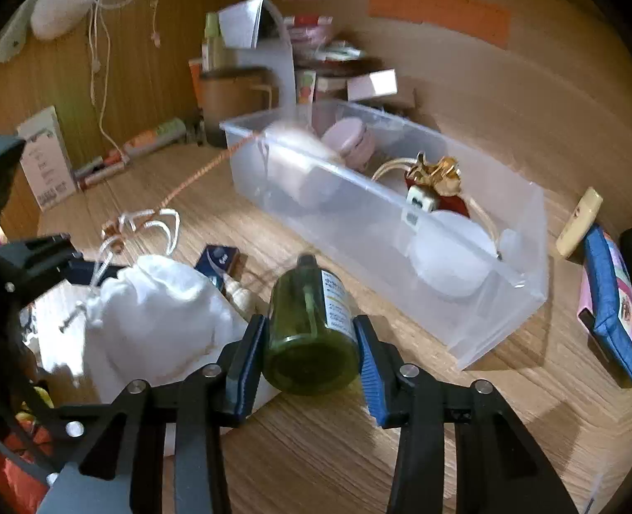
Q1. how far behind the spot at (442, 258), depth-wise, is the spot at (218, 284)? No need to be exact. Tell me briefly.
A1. 43 mm farther.

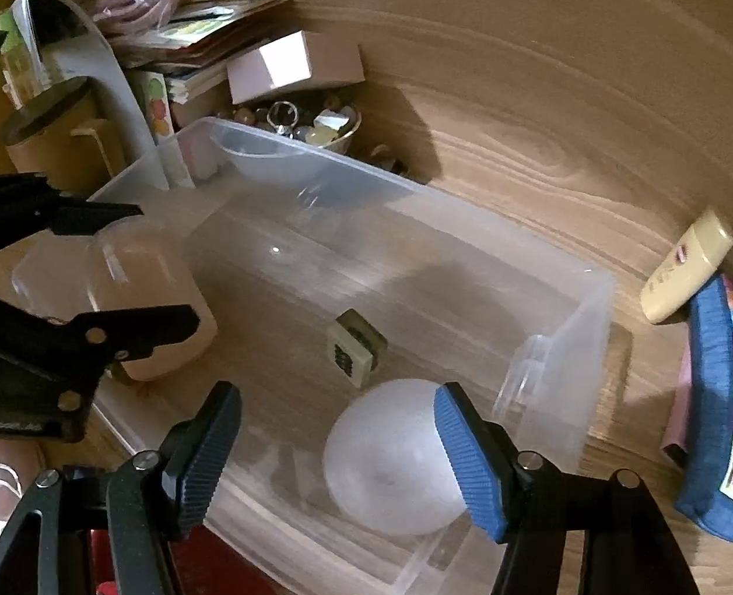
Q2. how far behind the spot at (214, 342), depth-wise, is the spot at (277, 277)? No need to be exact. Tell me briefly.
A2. 28 mm farther.

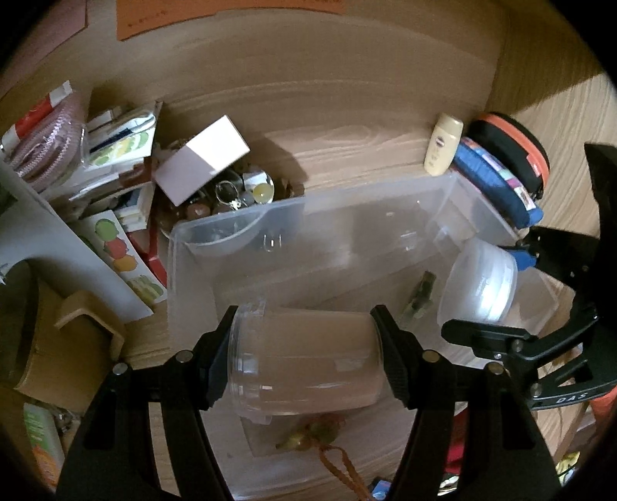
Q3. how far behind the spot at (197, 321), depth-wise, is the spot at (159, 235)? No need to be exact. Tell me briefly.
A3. 32 mm farther.

